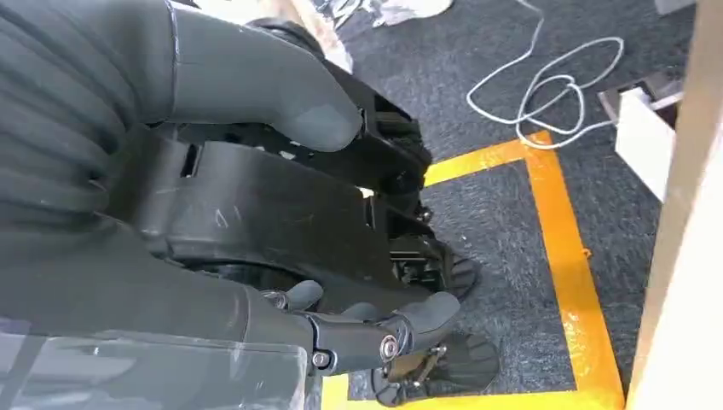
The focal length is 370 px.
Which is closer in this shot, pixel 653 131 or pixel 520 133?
pixel 653 131

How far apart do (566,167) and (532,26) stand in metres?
0.465

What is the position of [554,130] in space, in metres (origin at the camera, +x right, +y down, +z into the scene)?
(0.410, -0.165, 0.782)

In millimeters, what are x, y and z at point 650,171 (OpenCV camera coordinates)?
(483, -61, 611)

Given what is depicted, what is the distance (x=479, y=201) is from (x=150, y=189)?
0.673m

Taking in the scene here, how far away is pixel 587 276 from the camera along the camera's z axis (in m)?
0.618

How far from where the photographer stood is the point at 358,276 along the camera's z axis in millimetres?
267

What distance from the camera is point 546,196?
72.1cm

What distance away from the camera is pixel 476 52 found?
3.347 ft

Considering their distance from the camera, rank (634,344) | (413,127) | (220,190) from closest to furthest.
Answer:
(220,190), (413,127), (634,344)

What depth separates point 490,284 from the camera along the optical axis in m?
0.688

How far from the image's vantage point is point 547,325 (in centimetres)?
61.0

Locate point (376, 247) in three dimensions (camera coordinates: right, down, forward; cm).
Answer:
(1.1, 3.1, 29.3)

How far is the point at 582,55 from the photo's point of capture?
0.847 m

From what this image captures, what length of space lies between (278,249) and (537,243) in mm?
588

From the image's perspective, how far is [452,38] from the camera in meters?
1.097

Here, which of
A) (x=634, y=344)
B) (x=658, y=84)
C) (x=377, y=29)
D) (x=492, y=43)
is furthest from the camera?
(x=377, y=29)

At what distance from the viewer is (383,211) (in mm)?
322

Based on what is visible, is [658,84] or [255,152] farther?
[658,84]

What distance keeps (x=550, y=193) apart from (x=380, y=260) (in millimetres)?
562

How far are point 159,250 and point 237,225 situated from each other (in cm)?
4.6

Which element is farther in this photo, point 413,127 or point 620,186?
point 620,186

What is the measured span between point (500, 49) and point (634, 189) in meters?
0.522
